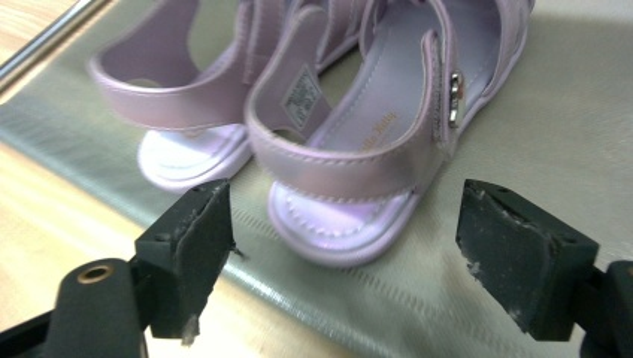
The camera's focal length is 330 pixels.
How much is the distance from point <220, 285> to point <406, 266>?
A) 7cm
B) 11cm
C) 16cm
A
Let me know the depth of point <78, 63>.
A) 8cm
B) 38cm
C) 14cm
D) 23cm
D
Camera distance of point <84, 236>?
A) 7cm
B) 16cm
B
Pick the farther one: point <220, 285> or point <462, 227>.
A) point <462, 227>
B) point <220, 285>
B
